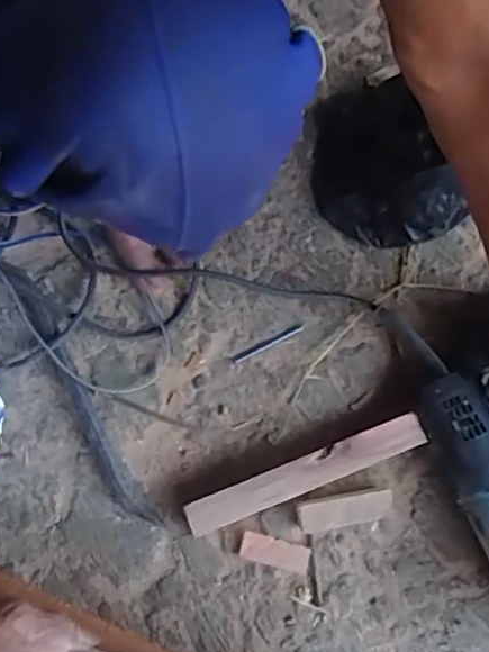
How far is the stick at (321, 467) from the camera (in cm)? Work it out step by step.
Edges: (188, 522), (421, 426)
True span across the view ≈ 22.6 cm
Apparent span = √((421 - 188)² + (522 - 426)²) = 252 px
Focal length ≈ 640 px
Depth = focal length · true span / apparent span = 640 · 22.6 / 252 = 57.4 cm
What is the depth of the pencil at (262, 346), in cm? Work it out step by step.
Edges: (231, 362), (303, 326)
True span across the view ≈ 7.8 cm
Apparent span = √((303 - 231)² + (362 - 326)²) = 80 px
Depth = focal length · true span / apparent span = 640 · 7.8 / 80 = 62.4 cm
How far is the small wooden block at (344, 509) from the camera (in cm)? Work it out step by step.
Edges: (297, 520), (392, 501)
True span across the view ≈ 8.7 cm
Apparent span = √((392 - 297)² + (520 - 501)²) = 97 px
Depth = focal length · true span / apparent span = 640 · 8.7 / 97 = 57.4 cm
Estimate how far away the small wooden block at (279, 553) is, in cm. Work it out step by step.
Edges: (240, 543), (309, 562)
True span across the view ≈ 6.5 cm
Apparent span = √((309 - 240)² + (562 - 543)²) = 72 px
Depth = focal length · true span / apparent span = 640 · 6.5 / 72 = 57.8 cm
